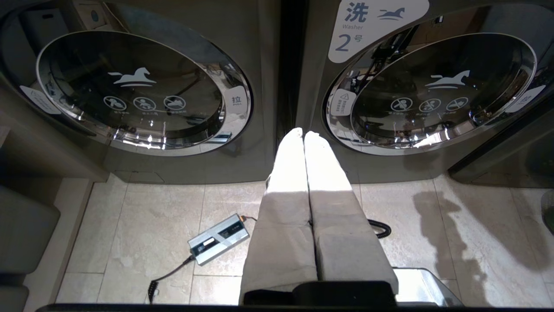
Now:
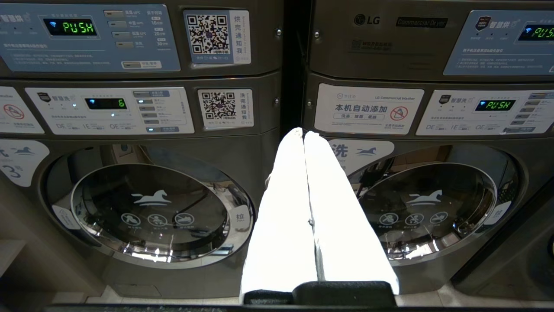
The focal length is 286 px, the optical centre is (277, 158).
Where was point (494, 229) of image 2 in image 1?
[512, 118]
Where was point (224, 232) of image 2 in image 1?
[220, 118]
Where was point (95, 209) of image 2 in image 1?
[71, 90]
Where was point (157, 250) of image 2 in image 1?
[150, 138]
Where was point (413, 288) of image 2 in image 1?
[411, 176]
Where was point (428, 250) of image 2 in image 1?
[438, 139]
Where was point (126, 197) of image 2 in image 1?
[106, 78]
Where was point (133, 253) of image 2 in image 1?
[124, 140]
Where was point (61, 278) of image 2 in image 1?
[61, 166]
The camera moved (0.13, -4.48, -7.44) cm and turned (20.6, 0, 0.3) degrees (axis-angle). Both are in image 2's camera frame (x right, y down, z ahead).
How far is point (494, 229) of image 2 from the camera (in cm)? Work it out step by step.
Same point in image 1: (512, 118)
Lens distortion: small
With the camera's turn undone = (512, 118) rotated by (-20.6, 0, -0.3) degrees = (515, 221)
Parallax in x = 515 - 494 = 21 px
Pixels from centre = 515 - 277 = 238 px
Depth = (focal length × move right - pixels from centre × move ahead) / parallax = (286 × 0.13 - 238 × (-7.44)) / 21 = (37.18 - (-1770.72)) / 21 = 1807.9 / 21 = 86.1 cm
